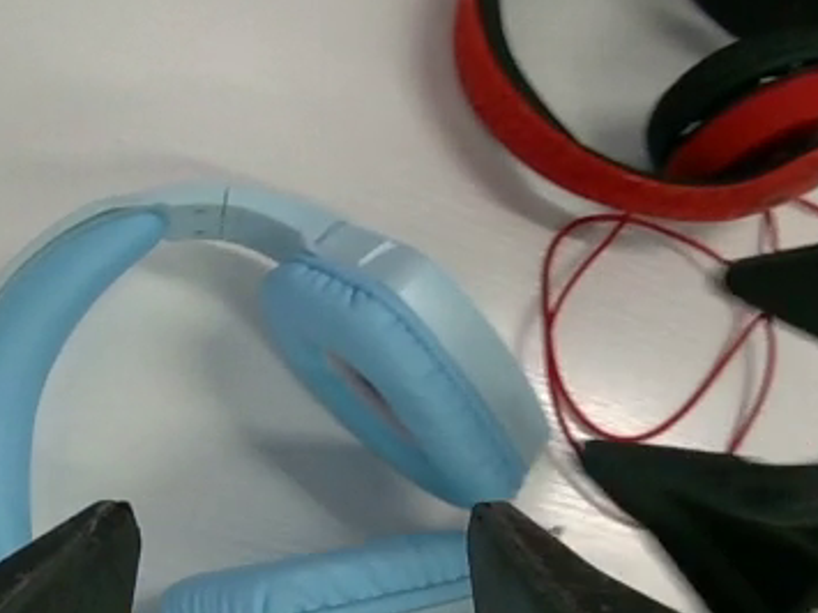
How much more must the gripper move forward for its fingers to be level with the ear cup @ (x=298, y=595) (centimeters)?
The ear cup @ (x=298, y=595): 4.7 centimeters.
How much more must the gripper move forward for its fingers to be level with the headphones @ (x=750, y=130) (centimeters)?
The headphones @ (x=750, y=130): 23.8 centimeters.
